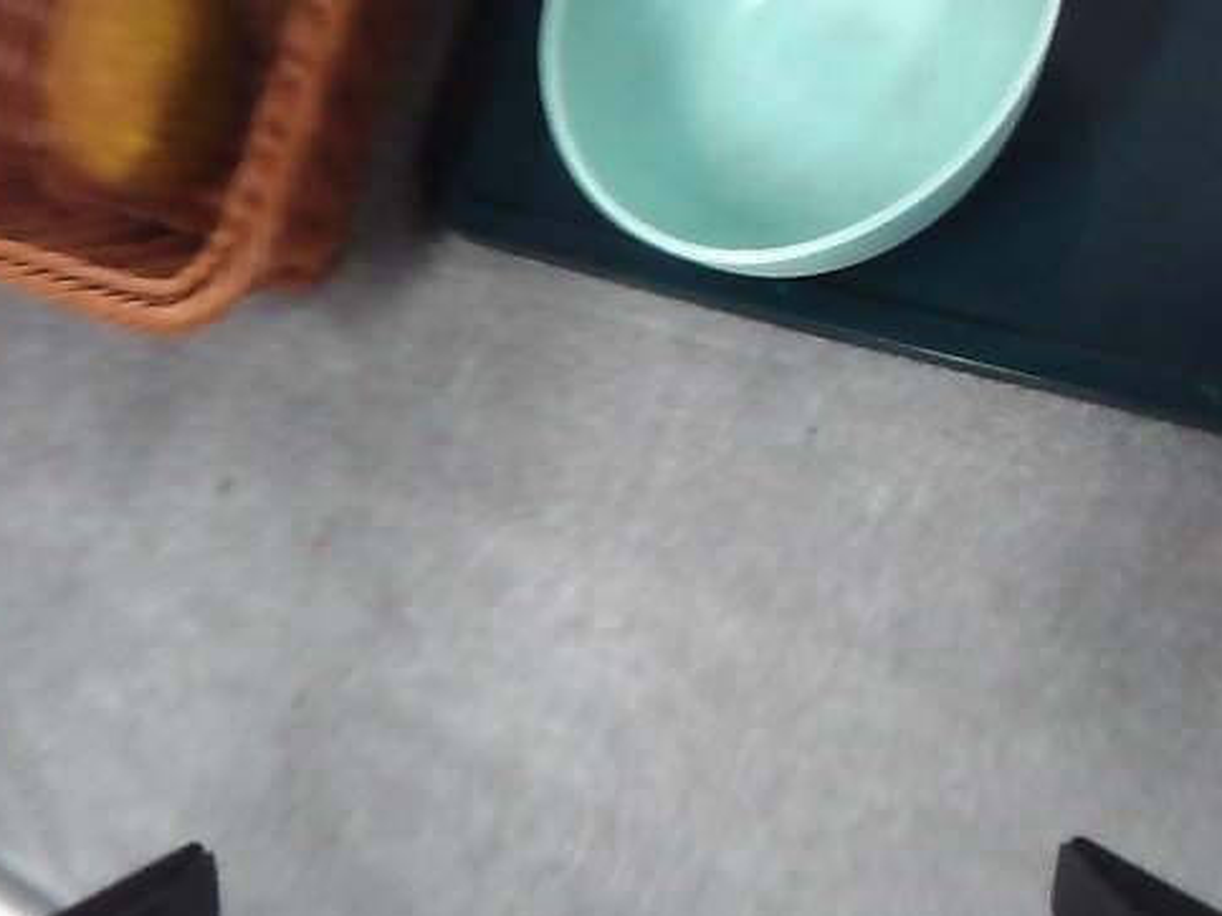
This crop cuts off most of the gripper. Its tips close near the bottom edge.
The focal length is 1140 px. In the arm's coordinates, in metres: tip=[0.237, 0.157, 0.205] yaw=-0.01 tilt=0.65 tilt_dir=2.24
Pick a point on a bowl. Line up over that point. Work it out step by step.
Bowl: at (762, 137)
Going straight down, the gripper lands at: (943, 808)
Gap right in the picture ≈ -0.042 m
Gap up in the picture ≈ 0.177 m
Picture right, in the arm's axes = (cos(yaw), sin(yaw)) = (cos(-0.01), sin(-0.01)) = (1.000, -0.010)
Picture up, in the arm's axes = (-sin(yaw), cos(yaw)) = (0.010, 1.000)
Move = gap right * picture right + gap up * picture up = -0.042 * (1.000, -0.010) + 0.177 * (0.010, 1.000) = (-0.040, 0.177) m
Goal = tip + move = (0.237, 0.157) + (-0.040, 0.177) = (0.197, 0.334) m
Distance to move = sqrt((-0.040)^2 + 0.177^2) = 0.181 m
Lined up before moving (within 0.02 m)? 0.181 >= 0.02, so no
